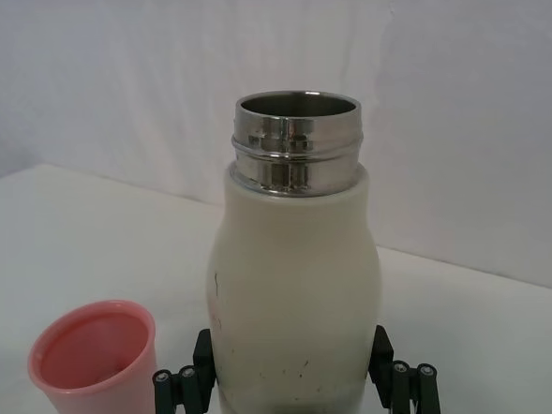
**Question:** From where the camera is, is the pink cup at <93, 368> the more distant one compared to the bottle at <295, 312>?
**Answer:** yes

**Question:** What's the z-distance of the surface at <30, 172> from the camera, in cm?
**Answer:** 64.0 cm

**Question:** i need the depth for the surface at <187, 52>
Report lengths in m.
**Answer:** 0.430 m

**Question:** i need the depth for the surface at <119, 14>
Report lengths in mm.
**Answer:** 446 mm

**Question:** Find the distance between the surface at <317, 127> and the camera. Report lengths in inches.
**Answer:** 4.2 in

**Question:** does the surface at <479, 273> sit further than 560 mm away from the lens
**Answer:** no

